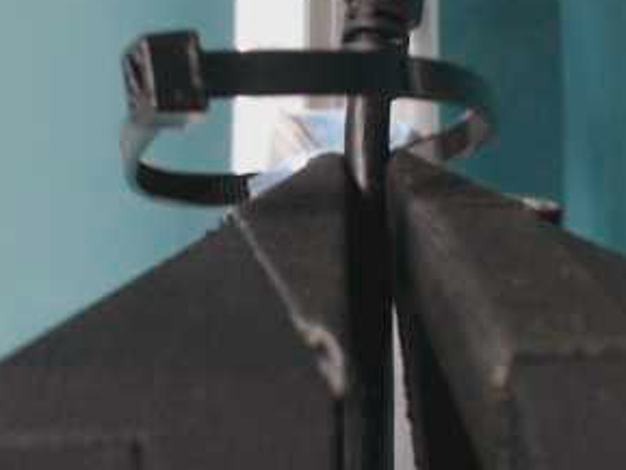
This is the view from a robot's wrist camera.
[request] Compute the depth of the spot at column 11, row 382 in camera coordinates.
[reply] 0.084 meters
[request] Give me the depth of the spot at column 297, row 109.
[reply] 0.192 meters
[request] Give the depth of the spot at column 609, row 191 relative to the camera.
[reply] 0.225 meters
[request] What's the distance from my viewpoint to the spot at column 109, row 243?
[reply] 0.225 meters
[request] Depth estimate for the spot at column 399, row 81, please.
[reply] 0.154 meters
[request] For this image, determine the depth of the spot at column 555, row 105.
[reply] 0.228 meters
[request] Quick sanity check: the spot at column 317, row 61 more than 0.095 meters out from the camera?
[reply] yes
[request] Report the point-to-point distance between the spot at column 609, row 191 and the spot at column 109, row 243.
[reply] 0.080 meters
